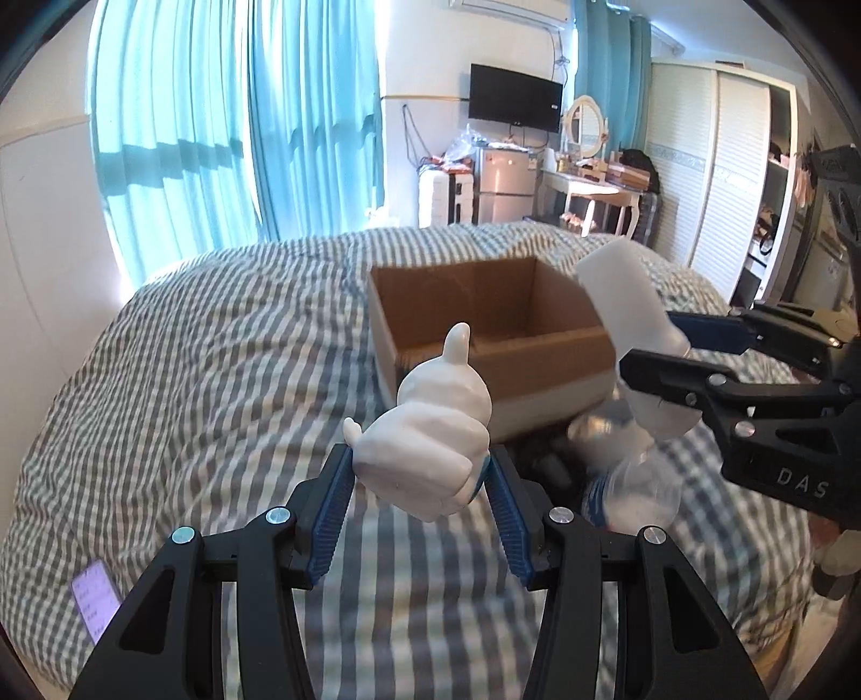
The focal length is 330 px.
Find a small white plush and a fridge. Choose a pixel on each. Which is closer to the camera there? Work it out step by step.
Small white plush: pixel (423, 455), depth ≈ 10.1 cm
Fridge: pixel (506, 176), depth ≈ 182.8 cm
Compare the depths: 10.1 < 182.8
Closer to the camera: small white plush
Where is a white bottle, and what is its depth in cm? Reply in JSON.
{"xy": [635, 497], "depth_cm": 20.1}
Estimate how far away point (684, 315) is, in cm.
12.8
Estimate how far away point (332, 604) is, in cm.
14.1
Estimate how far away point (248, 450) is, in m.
0.225
